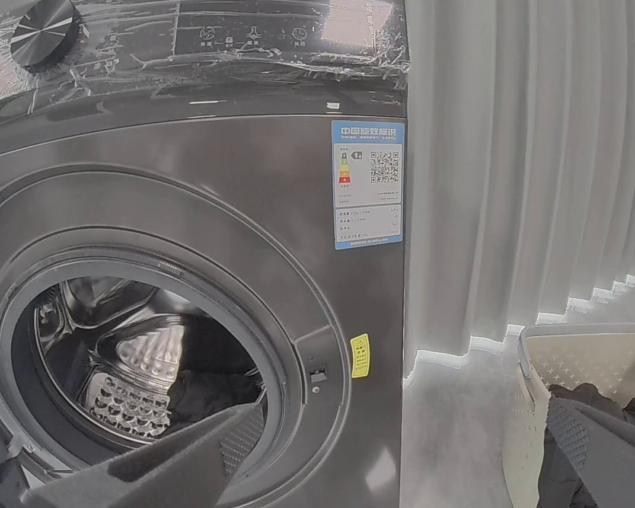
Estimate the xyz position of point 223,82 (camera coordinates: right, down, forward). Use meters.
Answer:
(-0.073, -0.122, 0.209)

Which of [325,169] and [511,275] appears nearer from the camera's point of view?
[325,169]

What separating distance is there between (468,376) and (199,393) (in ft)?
2.534

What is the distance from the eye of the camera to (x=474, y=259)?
816mm

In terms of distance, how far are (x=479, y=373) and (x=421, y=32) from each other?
3.259 feet

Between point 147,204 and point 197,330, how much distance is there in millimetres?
411

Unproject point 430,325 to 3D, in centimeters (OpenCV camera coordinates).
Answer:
(35.9, 23.8, 94.4)

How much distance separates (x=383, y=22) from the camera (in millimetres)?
214

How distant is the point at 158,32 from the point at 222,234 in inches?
6.33

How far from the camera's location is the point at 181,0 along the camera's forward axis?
187mm

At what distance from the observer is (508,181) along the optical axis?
0.796 meters

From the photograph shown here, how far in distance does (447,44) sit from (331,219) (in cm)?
72.5

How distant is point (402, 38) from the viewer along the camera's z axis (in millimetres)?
218

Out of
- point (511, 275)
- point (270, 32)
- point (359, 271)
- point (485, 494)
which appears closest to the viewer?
point (270, 32)

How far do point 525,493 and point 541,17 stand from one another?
128.6cm

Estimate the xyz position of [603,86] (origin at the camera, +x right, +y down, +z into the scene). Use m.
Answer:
(1.075, -0.683, 0.771)

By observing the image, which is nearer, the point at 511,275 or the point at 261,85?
the point at 261,85

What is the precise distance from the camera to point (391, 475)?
397 mm

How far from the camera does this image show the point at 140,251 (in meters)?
0.251

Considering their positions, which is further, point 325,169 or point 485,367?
point 485,367

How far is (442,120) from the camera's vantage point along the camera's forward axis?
734 mm

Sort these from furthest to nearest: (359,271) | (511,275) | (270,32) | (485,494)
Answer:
(511,275) > (485,494) > (359,271) > (270,32)

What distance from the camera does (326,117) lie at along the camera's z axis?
9.20 inches
